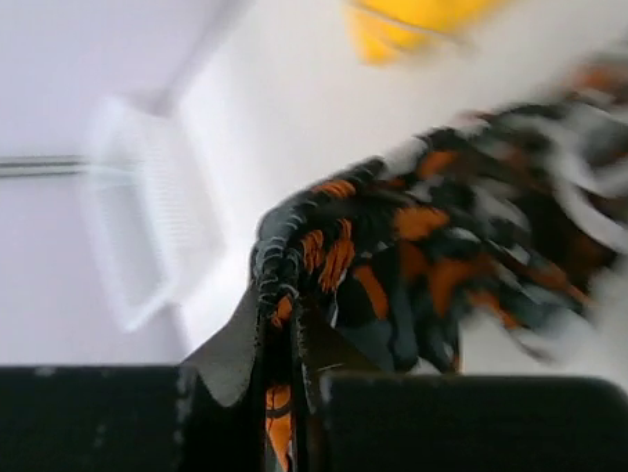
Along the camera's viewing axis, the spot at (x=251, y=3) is 763 mm out.
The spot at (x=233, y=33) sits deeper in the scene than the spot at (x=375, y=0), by 254 mm.
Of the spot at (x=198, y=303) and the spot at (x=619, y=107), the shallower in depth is the spot at (x=619, y=107).
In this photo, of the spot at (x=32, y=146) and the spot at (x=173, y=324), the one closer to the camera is the spot at (x=32, y=146).
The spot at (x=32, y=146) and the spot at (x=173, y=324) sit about 411 mm from each other.
